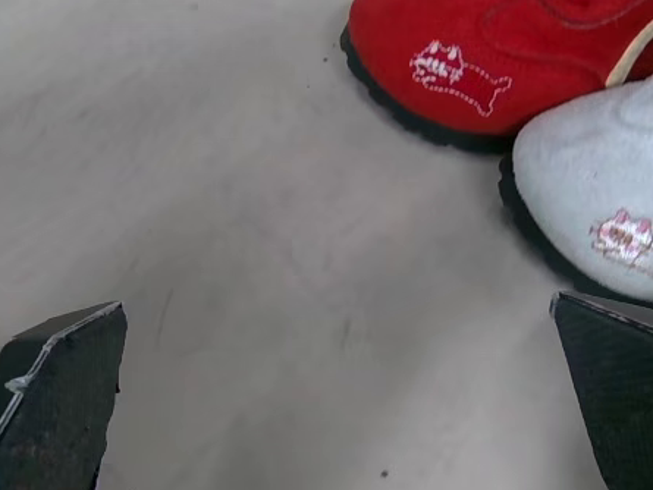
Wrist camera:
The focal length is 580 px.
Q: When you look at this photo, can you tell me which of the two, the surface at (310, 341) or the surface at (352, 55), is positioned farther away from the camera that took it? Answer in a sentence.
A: Between the surface at (352, 55) and the surface at (310, 341), the one that lies farther from the camera is the surface at (352, 55).
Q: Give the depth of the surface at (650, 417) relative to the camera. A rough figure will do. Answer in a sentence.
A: From the look of it, the surface at (650, 417) is 3 inches from the camera.
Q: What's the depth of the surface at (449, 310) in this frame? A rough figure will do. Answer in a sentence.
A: The surface at (449, 310) lies at roughly 6 inches from the camera.
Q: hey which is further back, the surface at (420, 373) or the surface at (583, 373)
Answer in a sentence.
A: For the surface at (420, 373) versus the surface at (583, 373), the deeper object is the surface at (420, 373).
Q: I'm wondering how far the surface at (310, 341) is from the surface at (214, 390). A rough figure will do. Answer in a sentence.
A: The 3D distance between the surface at (214, 390) and the surface at (310, 341) comes to 1 inch.
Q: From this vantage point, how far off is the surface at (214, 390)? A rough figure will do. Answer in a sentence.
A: The distance between the camera and the surface at (214, 390) comes out to 5 inches.
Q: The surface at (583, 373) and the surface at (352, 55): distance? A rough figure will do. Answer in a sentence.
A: The surface at (352, 55) lies at a distance from the surface at (583, 373) of about 6 inches.
